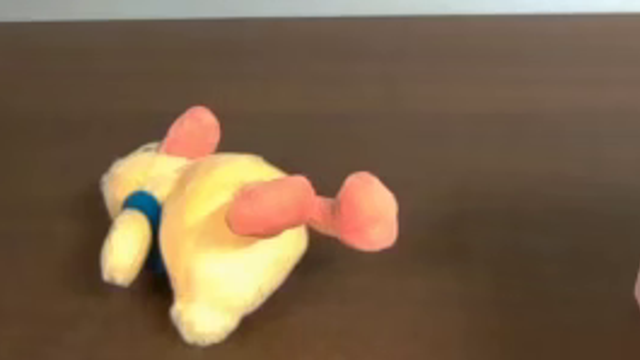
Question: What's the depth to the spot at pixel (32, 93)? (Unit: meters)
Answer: Depth: 0.530 m.

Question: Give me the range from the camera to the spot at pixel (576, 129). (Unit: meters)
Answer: 0.468 m.

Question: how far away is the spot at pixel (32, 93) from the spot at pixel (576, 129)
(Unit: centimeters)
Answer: Roughly 35.5 cm in a straight line.

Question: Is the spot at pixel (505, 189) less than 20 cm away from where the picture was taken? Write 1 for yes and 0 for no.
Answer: 0

